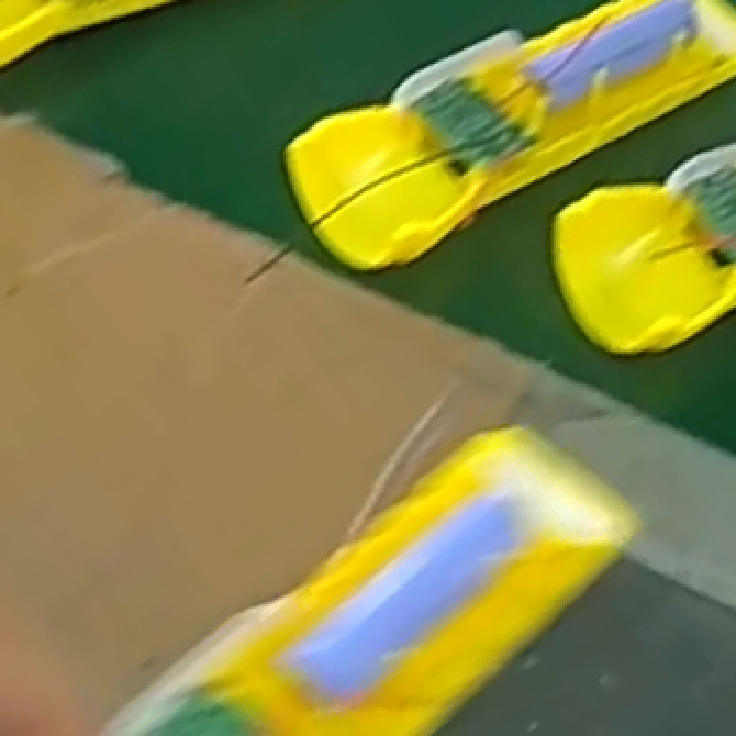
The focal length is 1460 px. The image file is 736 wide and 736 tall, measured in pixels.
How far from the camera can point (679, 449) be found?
15.64 inches

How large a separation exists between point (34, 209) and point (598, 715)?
0.689 ft

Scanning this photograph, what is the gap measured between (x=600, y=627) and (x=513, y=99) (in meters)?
0.156

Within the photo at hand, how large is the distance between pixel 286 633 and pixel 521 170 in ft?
0.577

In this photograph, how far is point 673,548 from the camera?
0.382 metres

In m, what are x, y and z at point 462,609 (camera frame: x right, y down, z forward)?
(0.021, 0.054, 0.324)

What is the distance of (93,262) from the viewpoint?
0.413m

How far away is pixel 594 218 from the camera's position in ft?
1.373

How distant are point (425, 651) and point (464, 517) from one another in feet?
0.106

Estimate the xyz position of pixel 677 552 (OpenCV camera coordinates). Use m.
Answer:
(0.082, 0.049, 0.382)

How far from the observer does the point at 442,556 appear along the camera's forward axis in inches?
12.77

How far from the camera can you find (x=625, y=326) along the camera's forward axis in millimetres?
406

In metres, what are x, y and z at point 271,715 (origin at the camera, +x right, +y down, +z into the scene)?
(-0.020, 0.073, 0.302)

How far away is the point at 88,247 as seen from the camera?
1.361ft

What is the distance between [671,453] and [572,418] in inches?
1.12

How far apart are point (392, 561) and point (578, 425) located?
0.092m

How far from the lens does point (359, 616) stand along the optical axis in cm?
31.4

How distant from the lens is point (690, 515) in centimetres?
38.7
